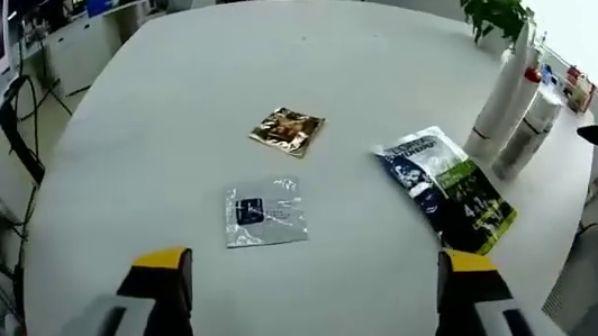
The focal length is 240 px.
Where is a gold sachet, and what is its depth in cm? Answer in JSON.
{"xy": [287, 130], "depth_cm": 26.1}
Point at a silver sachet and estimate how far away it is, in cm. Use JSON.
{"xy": [264, 211], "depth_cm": 18.9}
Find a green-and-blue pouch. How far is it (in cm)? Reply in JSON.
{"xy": [449, 188], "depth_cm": 21.4}
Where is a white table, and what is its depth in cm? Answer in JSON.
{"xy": [320, 70], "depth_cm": 37.7}
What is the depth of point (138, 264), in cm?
6.9
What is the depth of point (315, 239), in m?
0.176
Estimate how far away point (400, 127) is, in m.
0.286
